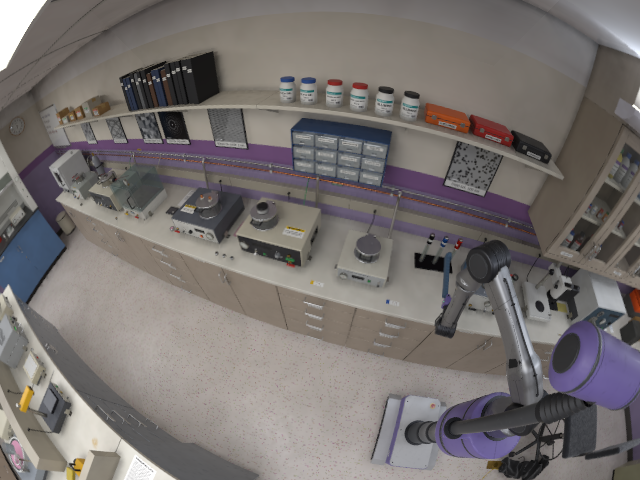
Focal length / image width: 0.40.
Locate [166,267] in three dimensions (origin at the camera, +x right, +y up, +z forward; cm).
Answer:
(-138.2, -24.8, 202.9)

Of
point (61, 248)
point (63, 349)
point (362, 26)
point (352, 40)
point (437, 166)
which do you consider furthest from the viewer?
point (61, 248)

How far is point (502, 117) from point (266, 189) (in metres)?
1.538

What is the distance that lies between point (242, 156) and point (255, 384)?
178.3 cm

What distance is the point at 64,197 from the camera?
211.8 centimetres

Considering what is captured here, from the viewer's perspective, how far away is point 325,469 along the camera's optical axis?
4.579 ft

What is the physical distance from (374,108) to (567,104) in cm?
103.5

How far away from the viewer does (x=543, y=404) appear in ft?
1.041

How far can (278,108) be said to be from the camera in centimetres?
106.1

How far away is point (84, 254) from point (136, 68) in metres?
2.973

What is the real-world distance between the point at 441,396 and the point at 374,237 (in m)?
1.559

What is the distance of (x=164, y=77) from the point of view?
3.536ft

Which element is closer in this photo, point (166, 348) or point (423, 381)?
point (423, 381)

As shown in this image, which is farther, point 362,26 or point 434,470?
point 434,470

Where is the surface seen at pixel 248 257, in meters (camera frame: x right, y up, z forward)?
(-0.446, -0.109, 1.564)

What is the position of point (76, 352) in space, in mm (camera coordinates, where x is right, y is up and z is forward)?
(-2748, -1270, 1773)

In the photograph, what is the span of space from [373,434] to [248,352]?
1.260 meters

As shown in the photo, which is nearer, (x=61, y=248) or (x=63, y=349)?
(x=63, y=349)

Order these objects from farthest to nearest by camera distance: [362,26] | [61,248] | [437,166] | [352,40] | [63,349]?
[61,248]
[63,349]
[437,166]
[352,40]
[362,26]

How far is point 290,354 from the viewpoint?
205.0 cm

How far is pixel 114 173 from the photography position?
6.170ft

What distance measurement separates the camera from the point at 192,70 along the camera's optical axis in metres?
1.015

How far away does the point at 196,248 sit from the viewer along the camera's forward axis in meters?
1.606
